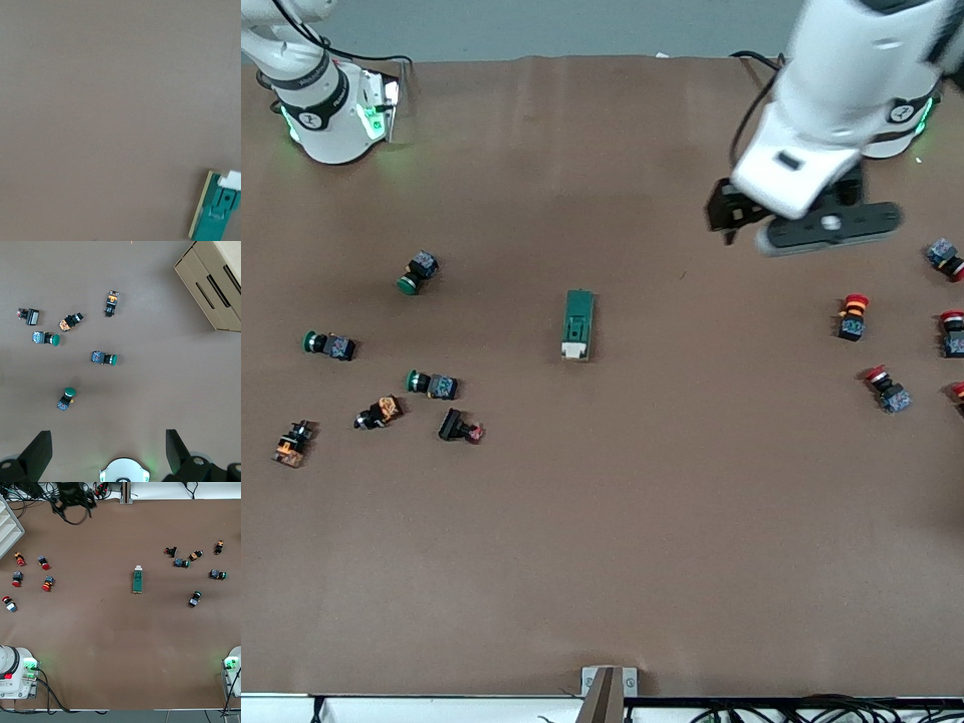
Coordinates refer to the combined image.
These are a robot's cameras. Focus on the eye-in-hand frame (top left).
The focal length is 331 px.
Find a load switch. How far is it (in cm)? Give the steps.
Location: (218, 207)
Endpoints: (199, 201), (232, 212)
Size in pixels = sqrt((232 - 199)^2 + (212 - 201)^2) = 35 px
Actual size: about 5.3 cm
Distance = focal length * actual size / size in pixels = 331 * 5.3 / 35 = 50.1 cm
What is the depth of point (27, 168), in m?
0.553
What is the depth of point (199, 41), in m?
0.510
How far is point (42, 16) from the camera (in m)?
0.505
